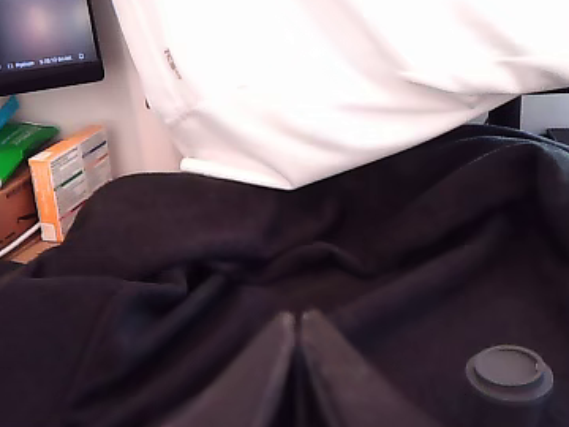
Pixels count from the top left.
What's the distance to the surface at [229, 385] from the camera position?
102 mm
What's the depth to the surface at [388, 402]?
97 mm
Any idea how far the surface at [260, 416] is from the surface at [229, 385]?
10 mm
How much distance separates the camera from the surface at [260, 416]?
93 mm
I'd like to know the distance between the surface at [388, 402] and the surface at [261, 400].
17 mm
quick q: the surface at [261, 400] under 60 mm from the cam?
no
